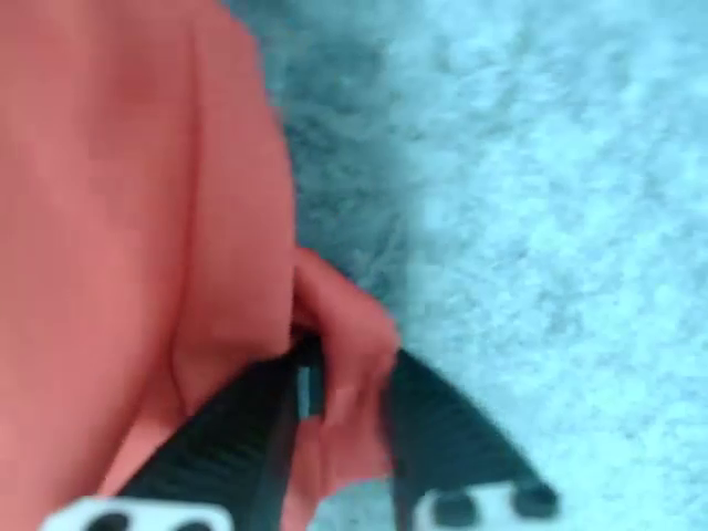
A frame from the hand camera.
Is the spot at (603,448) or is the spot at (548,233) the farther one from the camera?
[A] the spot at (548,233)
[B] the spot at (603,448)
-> B
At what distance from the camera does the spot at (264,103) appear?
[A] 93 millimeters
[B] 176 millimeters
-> A
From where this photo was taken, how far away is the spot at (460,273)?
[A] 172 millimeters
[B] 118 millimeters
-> B
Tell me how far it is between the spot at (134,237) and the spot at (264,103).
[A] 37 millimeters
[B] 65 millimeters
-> A
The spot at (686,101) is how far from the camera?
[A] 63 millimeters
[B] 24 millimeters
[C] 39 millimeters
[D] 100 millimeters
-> D
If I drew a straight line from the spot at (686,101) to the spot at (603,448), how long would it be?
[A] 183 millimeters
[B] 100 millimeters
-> B
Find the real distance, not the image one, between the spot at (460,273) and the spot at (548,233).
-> 21 millimeters
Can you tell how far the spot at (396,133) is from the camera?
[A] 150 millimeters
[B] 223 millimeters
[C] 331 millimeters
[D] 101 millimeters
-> D
